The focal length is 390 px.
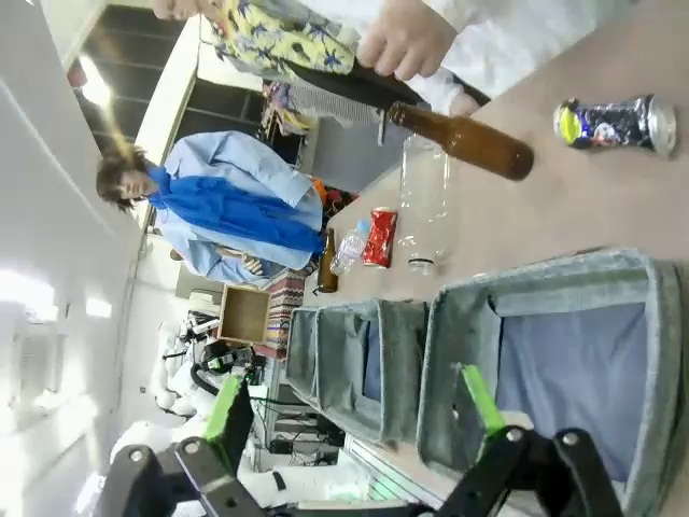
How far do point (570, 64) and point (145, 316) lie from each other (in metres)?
6.66

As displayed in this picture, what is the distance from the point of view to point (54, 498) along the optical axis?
7.676 ft

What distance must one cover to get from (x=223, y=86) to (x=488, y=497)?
5825 mm

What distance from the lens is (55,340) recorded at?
2802mm

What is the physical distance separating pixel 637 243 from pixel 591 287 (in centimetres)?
6.3

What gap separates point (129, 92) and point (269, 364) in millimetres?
3292

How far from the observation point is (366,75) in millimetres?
1253

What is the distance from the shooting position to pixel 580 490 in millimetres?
69

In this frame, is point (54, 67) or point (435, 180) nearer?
point (435, 180)

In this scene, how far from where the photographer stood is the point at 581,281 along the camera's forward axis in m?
0.32

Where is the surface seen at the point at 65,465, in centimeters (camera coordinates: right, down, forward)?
(-275.2, 196.0, 273.0)

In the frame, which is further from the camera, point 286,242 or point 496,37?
point 286,242

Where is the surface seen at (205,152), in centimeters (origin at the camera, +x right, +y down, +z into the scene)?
(-51.8, -41.9, 133.1)

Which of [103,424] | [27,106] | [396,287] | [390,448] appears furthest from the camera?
[103,424]

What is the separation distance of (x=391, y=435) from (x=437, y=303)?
216 mm

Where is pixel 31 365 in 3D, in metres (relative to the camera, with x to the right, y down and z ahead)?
(-2.490, 0.790, 2.290)

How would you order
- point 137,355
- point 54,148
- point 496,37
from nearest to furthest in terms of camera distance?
point 496,37
point 54,148
point 137,355

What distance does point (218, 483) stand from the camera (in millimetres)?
78

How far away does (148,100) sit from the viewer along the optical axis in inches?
143.10

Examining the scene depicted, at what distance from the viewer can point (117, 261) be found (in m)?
4.83

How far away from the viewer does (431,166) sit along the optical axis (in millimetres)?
697
